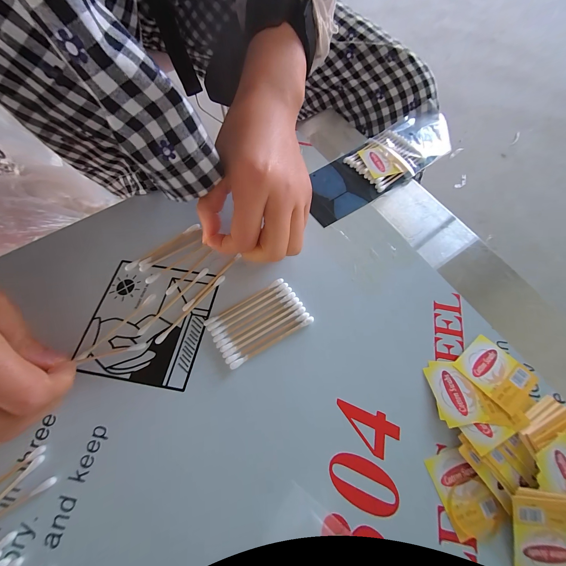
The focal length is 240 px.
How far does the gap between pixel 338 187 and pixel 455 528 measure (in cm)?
26.9

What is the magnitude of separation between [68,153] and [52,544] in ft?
0.898

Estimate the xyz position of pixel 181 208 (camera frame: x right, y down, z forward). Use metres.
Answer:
(-0.102, -0.075, 0.244)

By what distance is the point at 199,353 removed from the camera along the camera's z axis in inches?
7.25

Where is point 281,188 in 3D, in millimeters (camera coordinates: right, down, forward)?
(-1, -64, 167)

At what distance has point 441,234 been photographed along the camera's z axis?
0.228 meters

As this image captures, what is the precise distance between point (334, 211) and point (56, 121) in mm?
224

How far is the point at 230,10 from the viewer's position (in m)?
0.304

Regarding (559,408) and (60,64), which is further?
(559,408)

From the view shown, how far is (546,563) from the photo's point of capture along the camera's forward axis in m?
0.140

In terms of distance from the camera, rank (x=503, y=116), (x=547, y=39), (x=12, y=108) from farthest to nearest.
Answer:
(x=547, y=39)
(x=503, y=116)
(x=12, y=108)

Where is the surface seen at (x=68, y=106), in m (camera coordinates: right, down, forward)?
(-0.139, -0.114, 0.158)

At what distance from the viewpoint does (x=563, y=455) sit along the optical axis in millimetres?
150

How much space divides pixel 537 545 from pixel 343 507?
112 mm

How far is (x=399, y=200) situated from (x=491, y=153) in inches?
38.96

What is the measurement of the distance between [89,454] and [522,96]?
160.1 cm

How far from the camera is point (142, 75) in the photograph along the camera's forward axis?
0.120 metres

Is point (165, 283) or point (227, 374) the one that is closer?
point (227, 374)

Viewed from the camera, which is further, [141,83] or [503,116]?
[503,116]

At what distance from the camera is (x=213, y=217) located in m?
0.194

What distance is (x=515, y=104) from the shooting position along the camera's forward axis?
95.9 centimetres

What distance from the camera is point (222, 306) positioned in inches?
8.09

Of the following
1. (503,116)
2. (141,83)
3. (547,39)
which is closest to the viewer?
(141,83)
